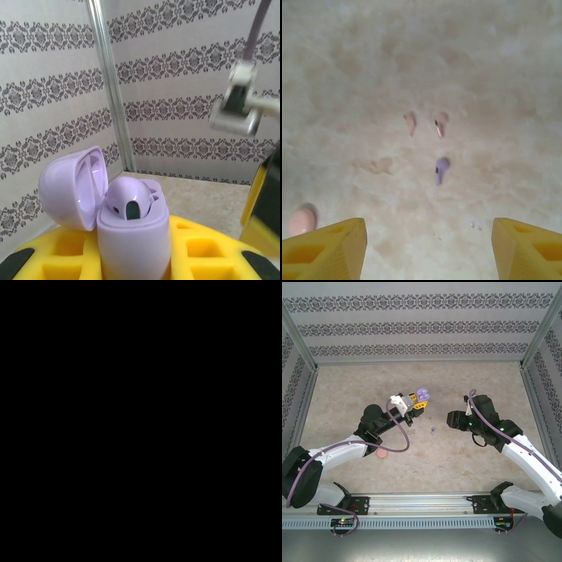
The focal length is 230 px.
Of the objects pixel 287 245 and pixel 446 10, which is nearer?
pixel 287 245

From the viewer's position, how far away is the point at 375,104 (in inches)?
15.27

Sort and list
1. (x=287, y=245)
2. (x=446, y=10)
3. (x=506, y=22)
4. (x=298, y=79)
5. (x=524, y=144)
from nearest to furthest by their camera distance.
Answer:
(x=287, y=245) → (x=524, y=144) → (x=506, y=22) → (x=446, y=10) → (x=298, y=79)

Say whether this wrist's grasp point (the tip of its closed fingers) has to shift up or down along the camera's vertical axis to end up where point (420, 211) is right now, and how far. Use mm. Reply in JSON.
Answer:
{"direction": "down", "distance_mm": 58}

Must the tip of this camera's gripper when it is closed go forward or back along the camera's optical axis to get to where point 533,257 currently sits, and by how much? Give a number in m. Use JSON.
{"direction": "back", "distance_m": 0.033}

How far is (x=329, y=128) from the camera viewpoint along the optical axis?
0.421m

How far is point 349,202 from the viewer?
0.356m

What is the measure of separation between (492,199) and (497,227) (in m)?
0.194

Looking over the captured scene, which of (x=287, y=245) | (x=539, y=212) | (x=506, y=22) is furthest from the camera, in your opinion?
(x=506, y=22)

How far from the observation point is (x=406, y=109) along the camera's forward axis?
358 mm

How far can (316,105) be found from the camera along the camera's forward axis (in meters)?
0.454

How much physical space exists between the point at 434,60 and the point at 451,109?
0.304 ft

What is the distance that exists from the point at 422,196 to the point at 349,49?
12.90 inches

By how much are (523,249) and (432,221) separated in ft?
0.787

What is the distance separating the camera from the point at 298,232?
361 millimetres

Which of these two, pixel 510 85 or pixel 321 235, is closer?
pixel 321 235

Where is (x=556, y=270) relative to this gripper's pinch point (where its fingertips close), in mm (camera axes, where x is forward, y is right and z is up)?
(-37, 30, 4)

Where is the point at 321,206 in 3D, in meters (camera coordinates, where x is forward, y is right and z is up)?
(0.378, -0.165, -0.110)

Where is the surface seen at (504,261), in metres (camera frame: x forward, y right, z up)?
(0.079, 0.029, -0.043)

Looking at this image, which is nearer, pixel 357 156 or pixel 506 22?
pixel 506 22

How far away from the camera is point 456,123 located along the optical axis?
0.316m

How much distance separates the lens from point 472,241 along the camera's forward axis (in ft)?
0.870

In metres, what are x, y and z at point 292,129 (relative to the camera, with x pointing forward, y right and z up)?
(0.465, -0.260, 0.020)

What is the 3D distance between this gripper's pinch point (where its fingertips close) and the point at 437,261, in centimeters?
21.5

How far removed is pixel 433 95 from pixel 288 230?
1.106 feet

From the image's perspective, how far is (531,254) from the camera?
2.43 inches

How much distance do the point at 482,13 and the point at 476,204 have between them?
0.921ft
